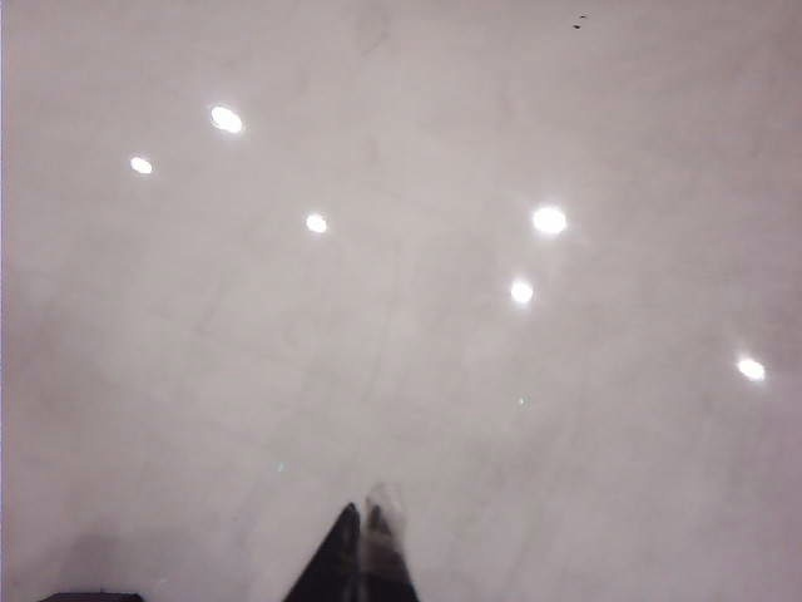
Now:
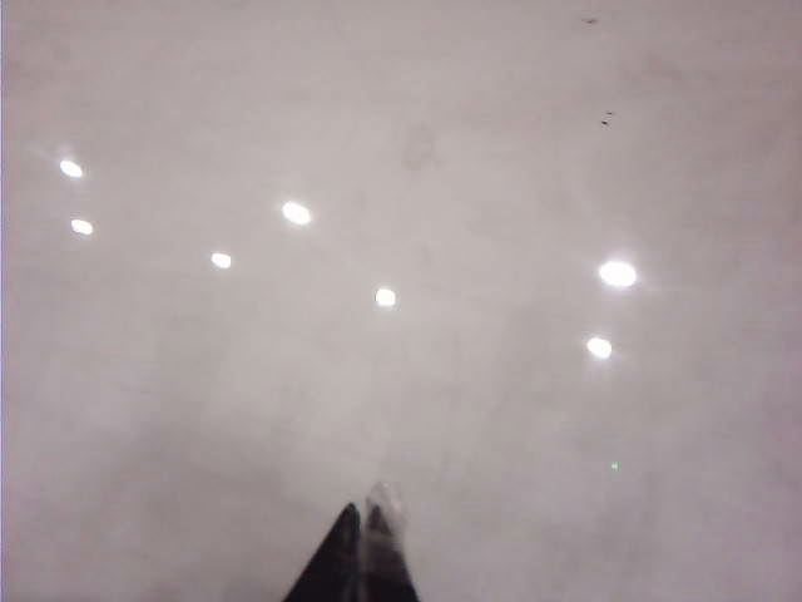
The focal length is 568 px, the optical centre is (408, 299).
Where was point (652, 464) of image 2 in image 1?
[583, 390]
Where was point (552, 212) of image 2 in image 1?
[510, 121]
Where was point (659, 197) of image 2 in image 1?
[622, 117]
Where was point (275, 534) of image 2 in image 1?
[180, 443]
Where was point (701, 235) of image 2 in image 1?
[659, 162]
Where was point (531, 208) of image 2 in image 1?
[489, 114]
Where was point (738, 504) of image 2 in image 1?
[662, 433]
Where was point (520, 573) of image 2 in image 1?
[442, 491]
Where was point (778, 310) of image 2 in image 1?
[724, 246]
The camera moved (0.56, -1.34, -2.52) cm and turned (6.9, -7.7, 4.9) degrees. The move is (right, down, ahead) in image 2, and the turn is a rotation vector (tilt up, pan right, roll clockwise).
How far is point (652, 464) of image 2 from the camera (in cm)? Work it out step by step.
In image 1: (583, 390)
Lens distortion: small
Corrected for the turn = (583, 390) rotated by (-6.9, 7.7, -4.9) degrees = (688, 449)
Parallax in x = 688 - 652 = 36 px
Pixels from centre = 688 - 408 = 280 px
Depth = (focal length * move right - pixels from centre * move ahead) / parallax = (568 * 0.56 - 280 * (-2.52)) / 36 = (318.08 - (-705.6)) / 36 = 1023.68 / 36 = 28.4 cm
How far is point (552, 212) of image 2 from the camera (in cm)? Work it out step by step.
In image 1: (510, 121)
Lens distortion: small
Corrected for the turn = (510, 121) rotated by (-6.9, 7.7, -4.9) degrees = (574, 178)
Parallax in y = 178 - 212 = -34 px
Pixels from centre = 178 - 299 = -121 px
Depth = (focal length * move down - pixels from centre * move ahead) / parallax = (568 * (-1.34) - (-121) * (-2.52)) / (-34) = (-761.12 - 304.92) / (-34) = -1066.04 / (-34) = 31.4 cm
